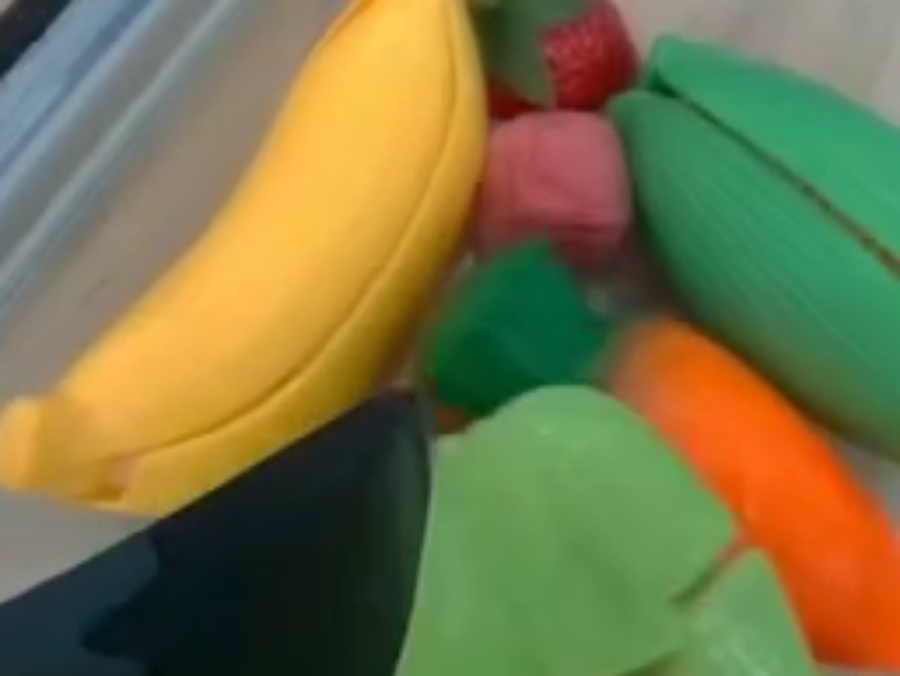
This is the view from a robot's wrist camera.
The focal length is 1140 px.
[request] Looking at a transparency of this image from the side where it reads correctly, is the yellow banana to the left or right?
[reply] left
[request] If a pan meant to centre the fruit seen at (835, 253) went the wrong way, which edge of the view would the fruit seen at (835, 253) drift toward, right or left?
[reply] right
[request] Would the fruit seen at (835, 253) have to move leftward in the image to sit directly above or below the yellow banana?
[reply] yes
